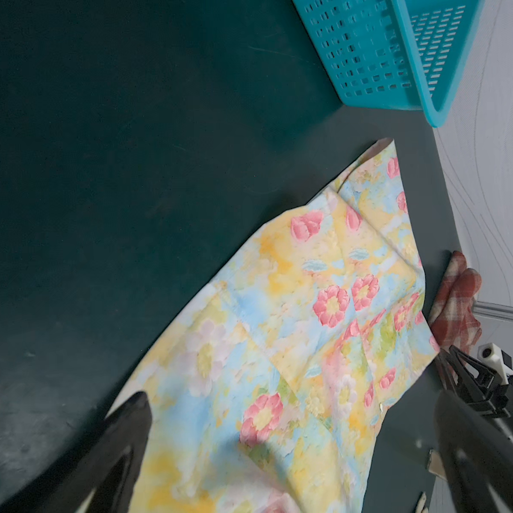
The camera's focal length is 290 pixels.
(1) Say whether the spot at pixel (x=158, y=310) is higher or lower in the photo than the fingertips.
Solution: The spot at pixel (x=158, y=310) is higher in the photo.
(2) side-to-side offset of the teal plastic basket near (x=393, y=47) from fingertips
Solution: About 3.5 inches right, I think.
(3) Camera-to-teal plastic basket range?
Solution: Depth: 9.4 inches.
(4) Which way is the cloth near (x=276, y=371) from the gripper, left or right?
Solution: The answer is left.
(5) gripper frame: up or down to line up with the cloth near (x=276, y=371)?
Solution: It's down in the gripper's frame.
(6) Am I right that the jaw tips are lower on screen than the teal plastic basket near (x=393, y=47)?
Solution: Yes.
